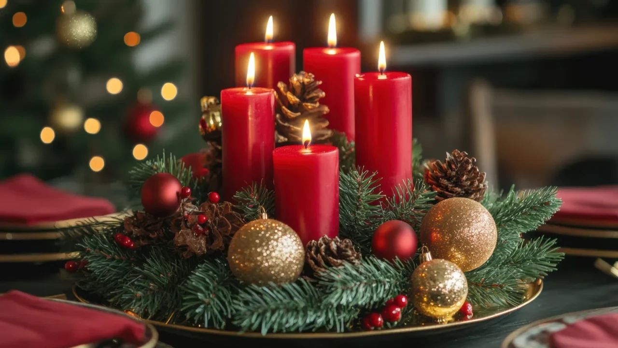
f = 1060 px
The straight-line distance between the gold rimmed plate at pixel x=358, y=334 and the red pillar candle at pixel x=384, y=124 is 23.7 cm.
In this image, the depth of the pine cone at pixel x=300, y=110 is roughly 107.8 cm.
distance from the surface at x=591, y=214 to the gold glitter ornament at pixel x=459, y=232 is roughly 27.8 cm
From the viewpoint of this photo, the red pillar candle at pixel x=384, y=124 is 103.9 cm away.
